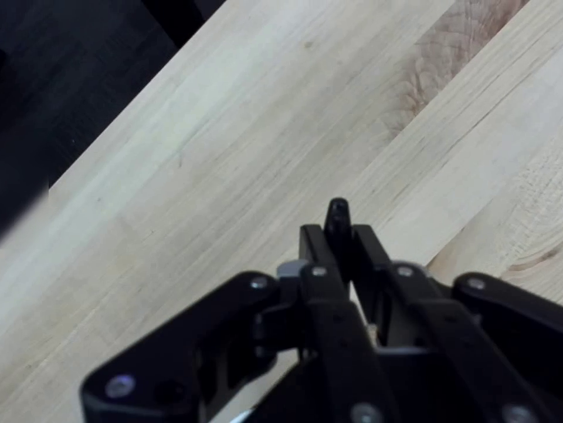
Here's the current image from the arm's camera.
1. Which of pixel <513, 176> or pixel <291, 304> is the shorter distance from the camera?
Pixel <291, 304>
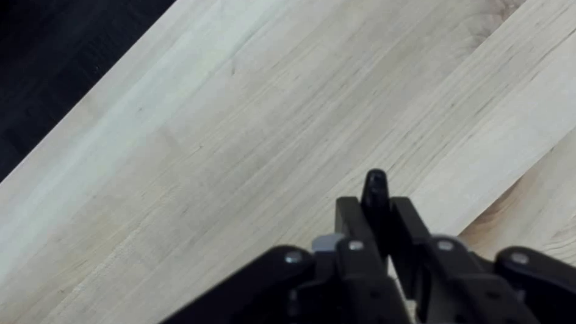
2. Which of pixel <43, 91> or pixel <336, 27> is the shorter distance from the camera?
Pixel <336, 27>
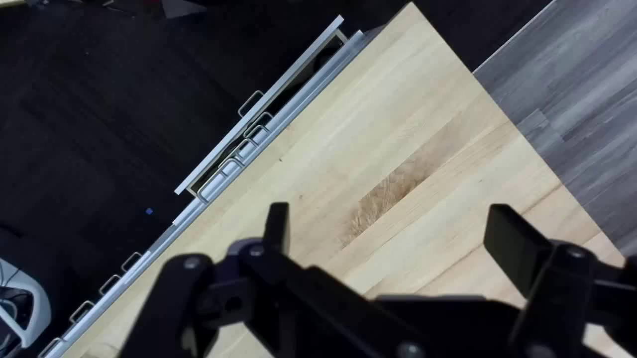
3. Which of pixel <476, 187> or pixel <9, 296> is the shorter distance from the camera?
Pixel <476, 187>
